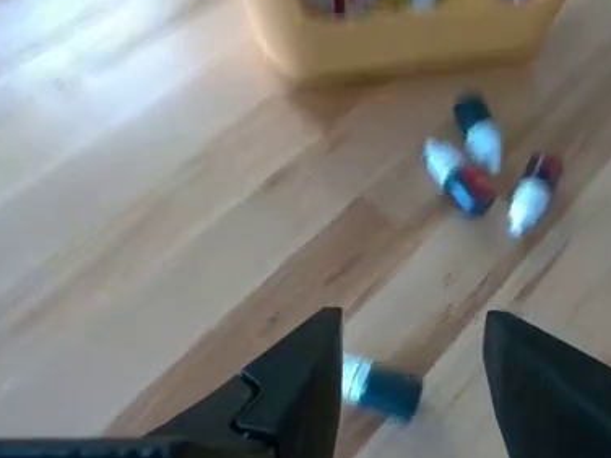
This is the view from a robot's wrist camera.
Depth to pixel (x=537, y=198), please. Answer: 25.9 cm
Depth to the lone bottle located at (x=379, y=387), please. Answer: 22.0 cm
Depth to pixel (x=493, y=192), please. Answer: 26.6 cm
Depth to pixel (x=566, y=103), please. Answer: 31.1 cm
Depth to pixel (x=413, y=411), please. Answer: 21.6 cm
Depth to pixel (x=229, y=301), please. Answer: 26.4 cm
